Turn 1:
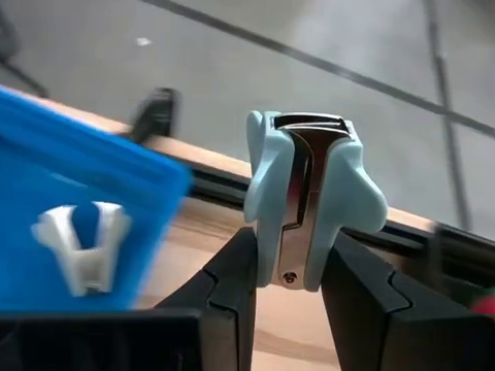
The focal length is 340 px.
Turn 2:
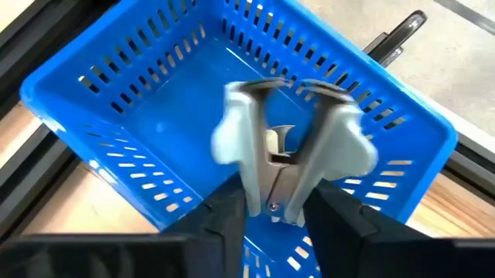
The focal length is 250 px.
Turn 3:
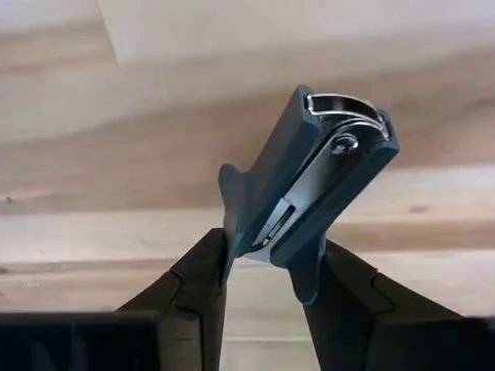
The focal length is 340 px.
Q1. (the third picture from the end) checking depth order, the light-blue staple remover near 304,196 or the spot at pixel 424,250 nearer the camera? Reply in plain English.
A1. The light-blue staple remover near 304,196 is closest.

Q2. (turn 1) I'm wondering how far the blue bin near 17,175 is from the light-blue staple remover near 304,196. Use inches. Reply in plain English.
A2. About 8.8 inches.

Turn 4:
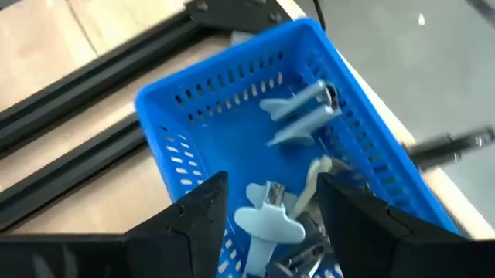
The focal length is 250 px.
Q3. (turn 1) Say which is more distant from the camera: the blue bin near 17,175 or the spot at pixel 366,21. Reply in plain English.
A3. The spot at pixel 366,21 is further.

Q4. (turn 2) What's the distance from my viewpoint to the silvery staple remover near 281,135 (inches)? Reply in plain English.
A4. I'd say 6.2 inches.

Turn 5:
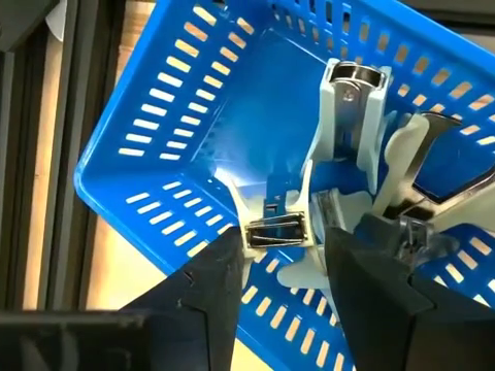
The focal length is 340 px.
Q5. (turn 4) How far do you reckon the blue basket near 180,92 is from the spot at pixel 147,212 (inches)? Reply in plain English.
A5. Straight line: 3.6 inches.

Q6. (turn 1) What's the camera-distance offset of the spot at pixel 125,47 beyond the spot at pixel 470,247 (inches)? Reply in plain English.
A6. Close to 45.6 inches.

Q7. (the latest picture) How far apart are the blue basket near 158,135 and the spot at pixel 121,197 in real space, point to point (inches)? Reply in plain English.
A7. About 1.2 inches apart.

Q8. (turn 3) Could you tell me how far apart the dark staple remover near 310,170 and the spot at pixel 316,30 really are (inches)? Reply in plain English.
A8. 1.4 inches

